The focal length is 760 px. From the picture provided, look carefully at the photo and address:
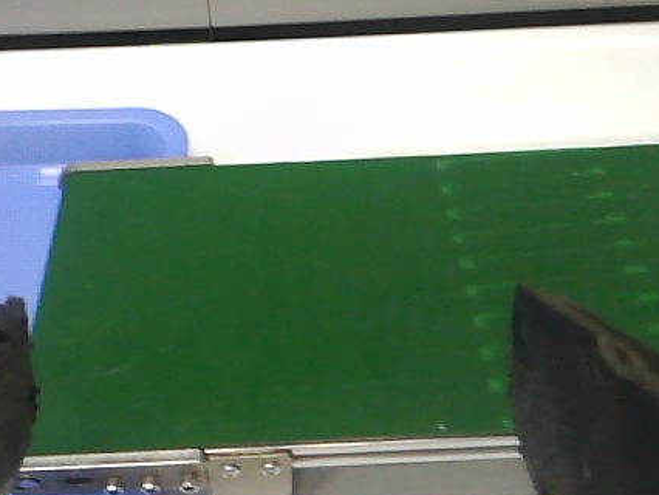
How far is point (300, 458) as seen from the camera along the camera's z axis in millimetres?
304

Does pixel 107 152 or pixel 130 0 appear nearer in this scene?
pixel 107 152

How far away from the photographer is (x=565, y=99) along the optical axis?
0.517 meters

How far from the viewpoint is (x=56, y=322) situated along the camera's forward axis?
32.8 centimetres

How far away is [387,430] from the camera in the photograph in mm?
307

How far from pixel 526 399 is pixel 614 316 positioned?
9.84 inches

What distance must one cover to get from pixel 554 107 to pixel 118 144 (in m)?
0.287

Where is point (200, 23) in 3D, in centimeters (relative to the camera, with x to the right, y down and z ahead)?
(-9.4, -16.4, 54.0)

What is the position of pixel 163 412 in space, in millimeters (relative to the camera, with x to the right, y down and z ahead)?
(-66, 65, 306)

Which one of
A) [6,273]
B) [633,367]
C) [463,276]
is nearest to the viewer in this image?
[633,367]

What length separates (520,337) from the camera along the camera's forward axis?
0.110 m

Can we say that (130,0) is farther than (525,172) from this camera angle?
Yes

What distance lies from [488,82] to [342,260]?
0.234 m

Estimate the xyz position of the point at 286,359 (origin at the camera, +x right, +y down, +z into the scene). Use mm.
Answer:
(-18, 46, 322)

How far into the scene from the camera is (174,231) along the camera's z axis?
14.11 inches

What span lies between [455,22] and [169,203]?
29.7cm

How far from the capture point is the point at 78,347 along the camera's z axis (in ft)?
1.055

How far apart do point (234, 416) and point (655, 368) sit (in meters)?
0.238

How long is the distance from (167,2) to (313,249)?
0.262 m

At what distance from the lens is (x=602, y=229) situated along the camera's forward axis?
1.203 ft

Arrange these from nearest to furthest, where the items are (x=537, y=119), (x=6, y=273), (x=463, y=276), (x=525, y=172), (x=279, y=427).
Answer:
(x=279, y=427), (x=463, y=276), (x=525, y=172), (x=6, y=273), (x=537, y=119)

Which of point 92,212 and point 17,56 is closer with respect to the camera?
point 92,212

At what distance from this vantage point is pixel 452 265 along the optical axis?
35.3 cm
